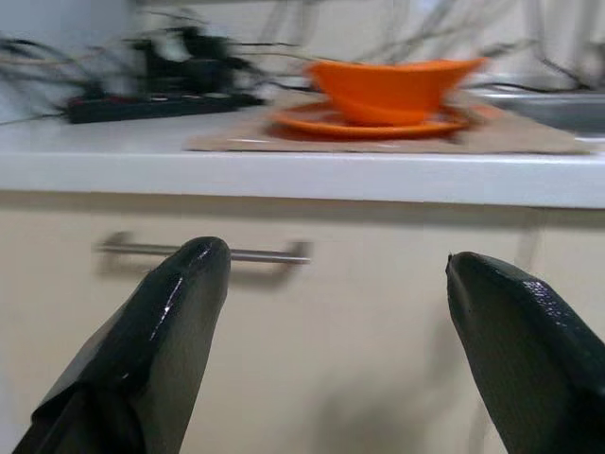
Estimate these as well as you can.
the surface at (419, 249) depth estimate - 13 inches.
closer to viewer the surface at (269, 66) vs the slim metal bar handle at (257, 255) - The slim metal bar handle at (257, 255).
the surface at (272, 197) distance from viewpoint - 13 inches.
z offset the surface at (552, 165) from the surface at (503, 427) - 8 inches.
